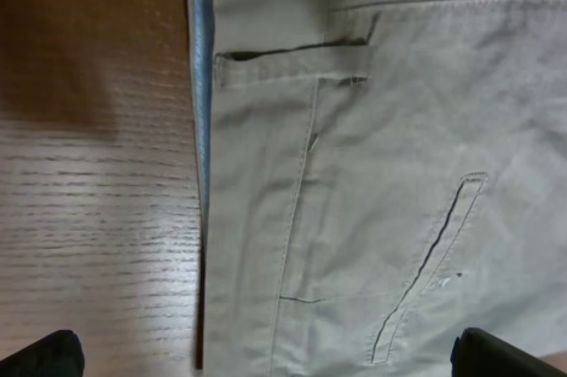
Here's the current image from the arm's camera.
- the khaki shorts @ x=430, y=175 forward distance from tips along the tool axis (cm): 8.1
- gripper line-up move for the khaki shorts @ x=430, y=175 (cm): right by 6.7, then up by 1.4
